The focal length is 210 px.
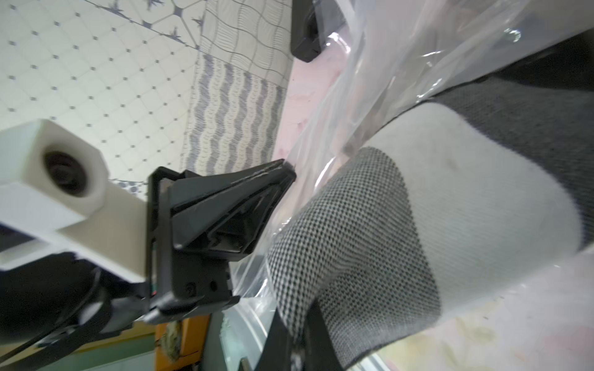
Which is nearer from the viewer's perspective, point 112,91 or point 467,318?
point 467,318

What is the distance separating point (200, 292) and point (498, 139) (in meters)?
0.192

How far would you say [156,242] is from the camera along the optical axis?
0.437 ft

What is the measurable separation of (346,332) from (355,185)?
0.197 feet

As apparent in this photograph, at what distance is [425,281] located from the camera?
0.344ft

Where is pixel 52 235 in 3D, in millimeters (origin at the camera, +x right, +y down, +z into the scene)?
(-99, 21, 85)

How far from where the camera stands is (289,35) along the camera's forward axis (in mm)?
641

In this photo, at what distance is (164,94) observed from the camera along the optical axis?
0.524 metres

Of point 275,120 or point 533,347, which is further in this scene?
point 275,120

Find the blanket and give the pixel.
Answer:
(417, 209)

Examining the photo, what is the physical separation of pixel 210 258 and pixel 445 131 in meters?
0.165

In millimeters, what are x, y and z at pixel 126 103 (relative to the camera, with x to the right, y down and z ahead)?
(-397, -174, 492)

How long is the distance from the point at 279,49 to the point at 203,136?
13.27 inches

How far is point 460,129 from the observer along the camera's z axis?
123mm

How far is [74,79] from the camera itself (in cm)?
43.8

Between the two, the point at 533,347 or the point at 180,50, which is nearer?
the point at 533,347

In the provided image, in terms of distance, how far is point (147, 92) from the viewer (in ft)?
1.657

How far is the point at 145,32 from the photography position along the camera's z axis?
0.473 meters
